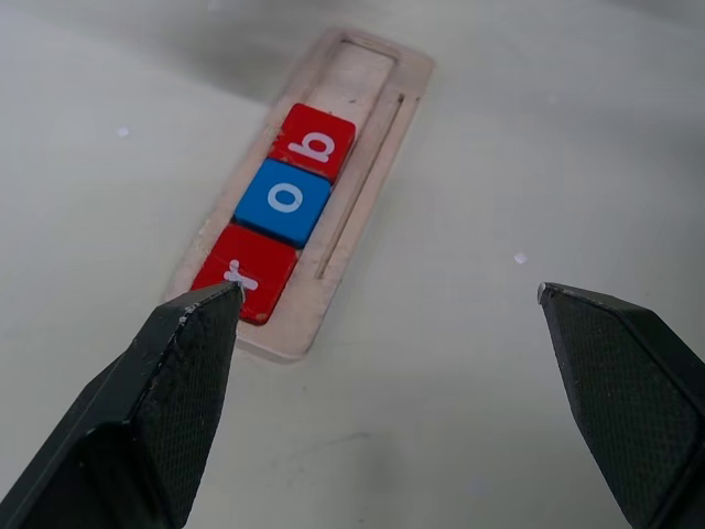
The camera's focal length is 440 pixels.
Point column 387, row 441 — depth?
~14.3 centimeters.
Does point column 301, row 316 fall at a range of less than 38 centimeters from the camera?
Yep.
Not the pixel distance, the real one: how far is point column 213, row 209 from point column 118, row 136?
~5.6 centimeters.
